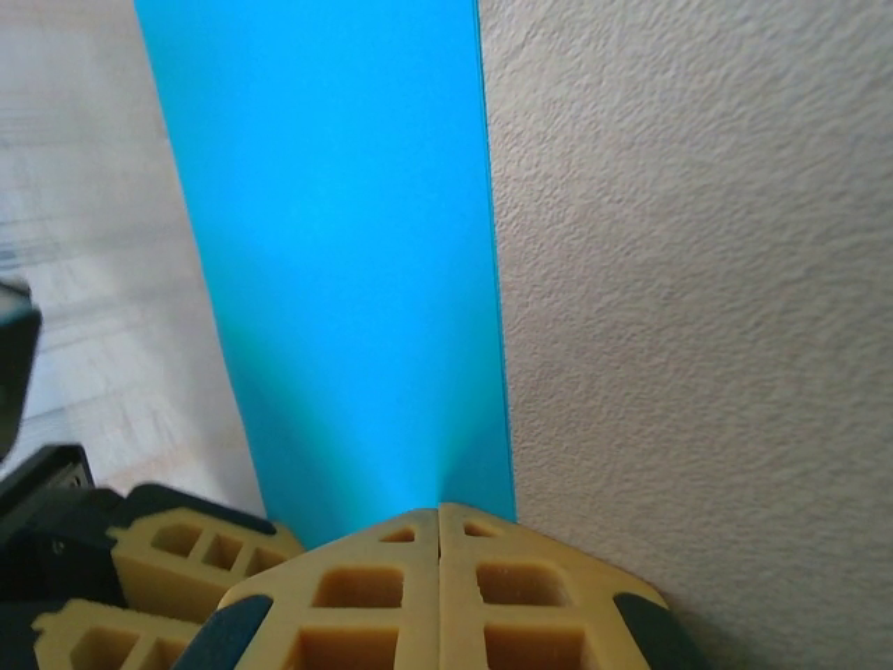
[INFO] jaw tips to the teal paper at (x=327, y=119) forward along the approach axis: 15 millimeters.
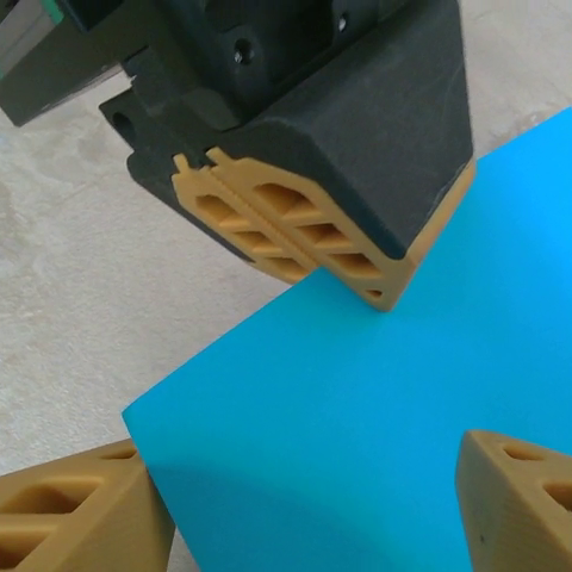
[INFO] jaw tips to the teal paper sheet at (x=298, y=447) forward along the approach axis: 5 millimeters.
